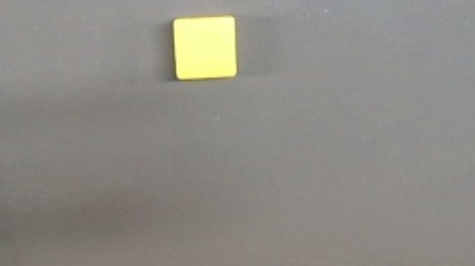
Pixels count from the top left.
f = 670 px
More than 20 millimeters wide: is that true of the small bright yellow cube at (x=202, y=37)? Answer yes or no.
Yes
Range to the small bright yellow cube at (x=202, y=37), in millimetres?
564 millimeters
